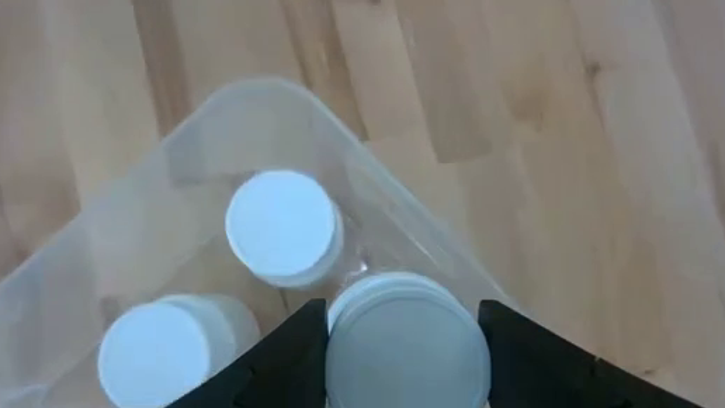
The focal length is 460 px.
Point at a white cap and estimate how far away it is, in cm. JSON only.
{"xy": [406, 346], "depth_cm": 9.2}
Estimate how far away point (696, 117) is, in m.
0.234
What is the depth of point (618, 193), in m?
0.229
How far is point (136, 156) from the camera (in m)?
0.220
